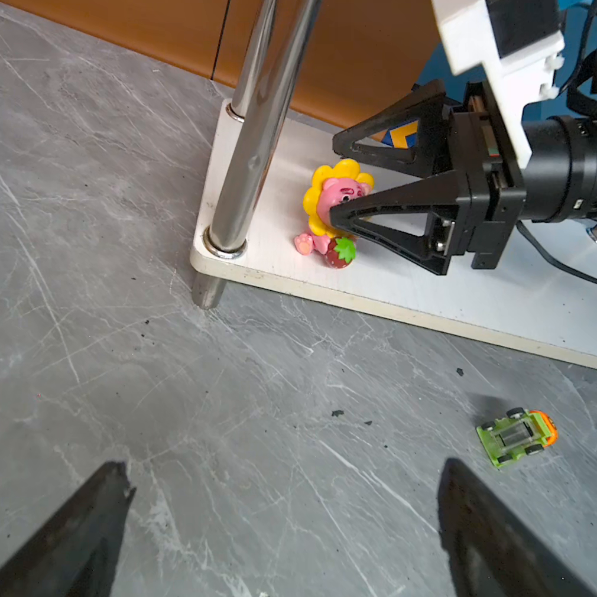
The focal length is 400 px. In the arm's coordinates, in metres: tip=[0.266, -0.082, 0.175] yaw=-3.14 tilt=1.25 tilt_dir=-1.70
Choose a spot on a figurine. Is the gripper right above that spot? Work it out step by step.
Figurine: pixel (342, 182)
Going straight down, the gripper lands at: (162, 580)
Error right in the picture ≈ 0.061 m
Error up in the picture ≈ 0.191 m
Picture right, in the arm's axes = (cos(yaw), sin(yaw)) = (cos(-3.14), sin(-3.14)) = (-1.000, -0.002)
Picture up, in the arm's axes = (-sin(yaw), cos(yaw)) = (0.002, -1.000)
Move = error right × picture right + error up × picture up = 0.061 × (-1.000, -0.002) + 0.191 × (0.002, -1.000) = (-0.061, -0.191) m
New position = tip + move = (0.266, -0.082) + (-0.061, -0.191) = (0.205, -0.273) m
Length of the move = √((-0.061)² + (-0.191)²) = 0.201 m
Lined up (within 0.02 m)? 0.201 ≥ 0.02, so no
